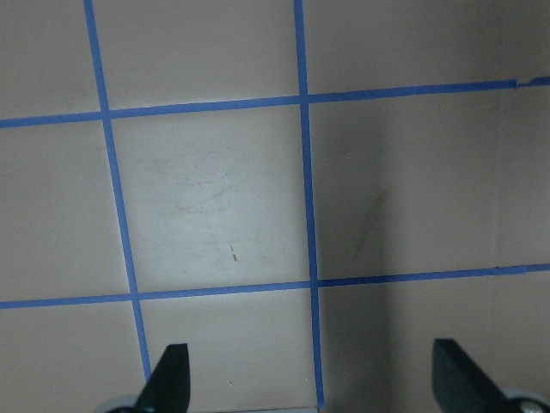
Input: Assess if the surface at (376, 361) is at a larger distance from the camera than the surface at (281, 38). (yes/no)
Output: yes
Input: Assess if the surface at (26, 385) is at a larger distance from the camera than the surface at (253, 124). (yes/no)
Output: yes
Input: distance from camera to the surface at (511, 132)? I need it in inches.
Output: It's about 19.3 inches away.
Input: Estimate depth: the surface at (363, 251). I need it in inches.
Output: Estimated at 20.6 inches.
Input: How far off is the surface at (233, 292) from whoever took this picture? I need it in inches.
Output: It's 21.1 inches away.
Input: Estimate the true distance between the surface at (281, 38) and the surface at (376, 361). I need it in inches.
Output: Looks like 17.5 inches.
